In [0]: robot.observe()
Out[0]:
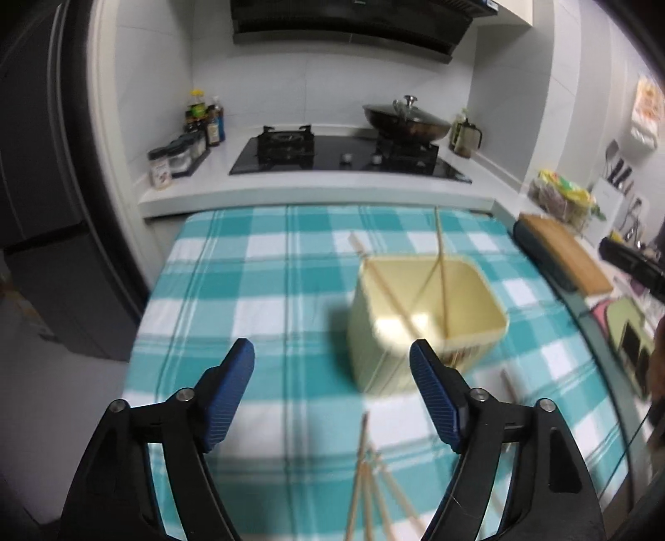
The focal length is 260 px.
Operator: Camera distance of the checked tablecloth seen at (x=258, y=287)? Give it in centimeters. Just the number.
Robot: 41.5
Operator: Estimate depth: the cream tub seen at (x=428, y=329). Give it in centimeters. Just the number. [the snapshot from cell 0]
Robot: 36.7
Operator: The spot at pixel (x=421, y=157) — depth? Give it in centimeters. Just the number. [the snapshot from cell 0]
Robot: 79.1
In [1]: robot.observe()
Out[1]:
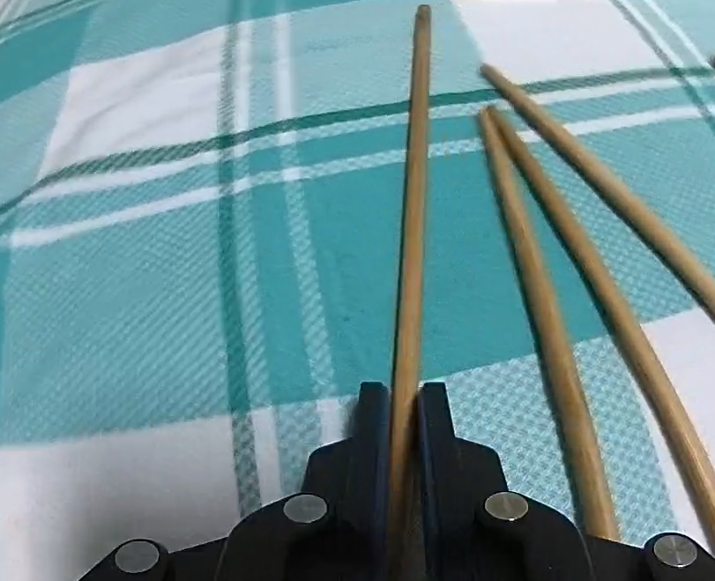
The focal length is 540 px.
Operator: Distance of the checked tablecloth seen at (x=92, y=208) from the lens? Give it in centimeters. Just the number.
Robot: 16.8
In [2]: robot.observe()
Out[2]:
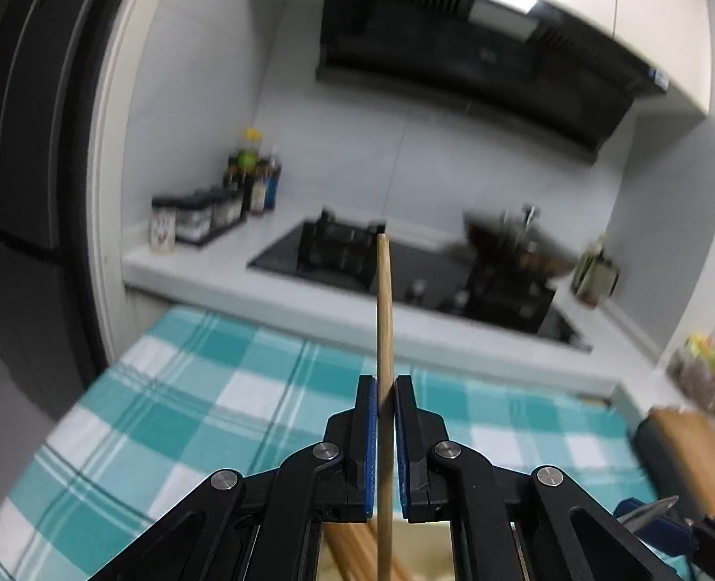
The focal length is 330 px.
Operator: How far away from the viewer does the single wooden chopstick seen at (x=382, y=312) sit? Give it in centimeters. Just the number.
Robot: 14.5
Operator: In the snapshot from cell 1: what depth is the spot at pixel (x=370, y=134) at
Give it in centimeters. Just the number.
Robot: 17.3
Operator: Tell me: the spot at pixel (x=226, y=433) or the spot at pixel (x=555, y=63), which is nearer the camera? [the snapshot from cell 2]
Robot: spot at pixel (x=226, y=433)
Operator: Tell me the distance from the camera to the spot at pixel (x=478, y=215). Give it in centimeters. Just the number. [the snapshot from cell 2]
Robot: 76.8
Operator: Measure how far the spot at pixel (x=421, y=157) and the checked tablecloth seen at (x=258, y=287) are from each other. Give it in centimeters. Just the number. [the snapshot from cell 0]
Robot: 72.4
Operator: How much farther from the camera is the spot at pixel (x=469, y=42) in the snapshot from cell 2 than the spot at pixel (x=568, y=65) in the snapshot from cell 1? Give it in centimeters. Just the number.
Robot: 43.8
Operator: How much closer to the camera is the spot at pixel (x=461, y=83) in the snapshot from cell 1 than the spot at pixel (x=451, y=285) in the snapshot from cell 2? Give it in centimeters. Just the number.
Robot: 55.8
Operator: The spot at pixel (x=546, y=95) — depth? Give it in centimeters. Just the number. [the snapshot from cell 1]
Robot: 17.7
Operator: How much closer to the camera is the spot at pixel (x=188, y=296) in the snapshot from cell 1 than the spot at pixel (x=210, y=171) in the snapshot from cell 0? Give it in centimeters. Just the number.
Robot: 49.4
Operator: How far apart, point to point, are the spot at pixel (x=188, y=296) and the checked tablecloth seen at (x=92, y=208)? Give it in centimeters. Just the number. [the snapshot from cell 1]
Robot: 5.5
